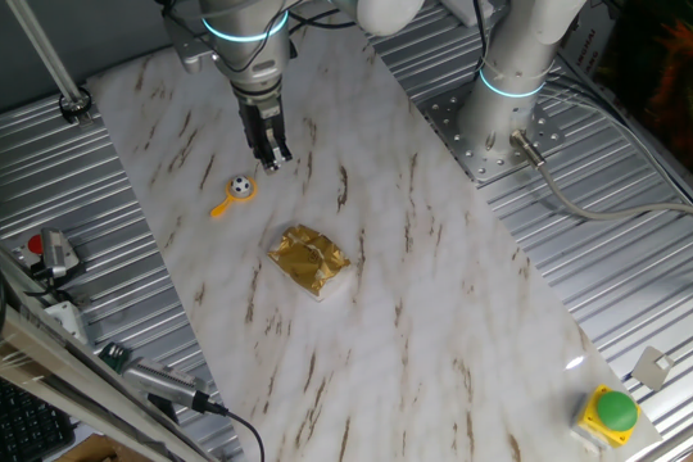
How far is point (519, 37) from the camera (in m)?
0.975
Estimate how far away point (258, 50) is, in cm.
70.0
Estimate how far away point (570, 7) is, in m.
0.915
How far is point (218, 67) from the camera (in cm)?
74.3
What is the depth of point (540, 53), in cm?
99.5
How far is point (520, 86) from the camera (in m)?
1.064
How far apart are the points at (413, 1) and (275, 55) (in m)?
0.182
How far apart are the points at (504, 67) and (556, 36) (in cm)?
9.9
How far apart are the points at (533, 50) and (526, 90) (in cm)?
10.1
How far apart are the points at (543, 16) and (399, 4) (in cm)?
37.0
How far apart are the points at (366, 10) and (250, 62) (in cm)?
16.6
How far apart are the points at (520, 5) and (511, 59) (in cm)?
10.7
